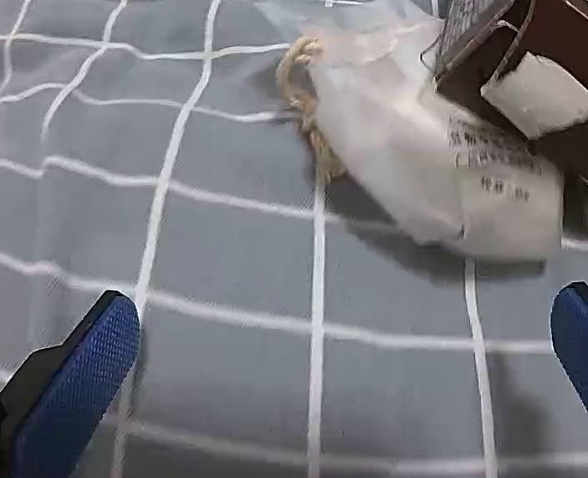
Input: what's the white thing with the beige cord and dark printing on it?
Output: a drawstring pouch
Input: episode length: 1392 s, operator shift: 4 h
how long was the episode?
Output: the episode was 1392 s long.
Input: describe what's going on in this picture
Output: a white drawstring pouch with dark printed writing is lying on a grey cloth with a white grid pattern. a dark brown boxy thing with a pale patch on it is next to the pouch in the top right corner. two blue and black gripper fingers poke in from the lower left and right edges.
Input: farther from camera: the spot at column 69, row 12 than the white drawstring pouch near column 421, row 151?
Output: yes
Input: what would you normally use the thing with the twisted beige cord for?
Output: it's normally used for holding and carrying small items.
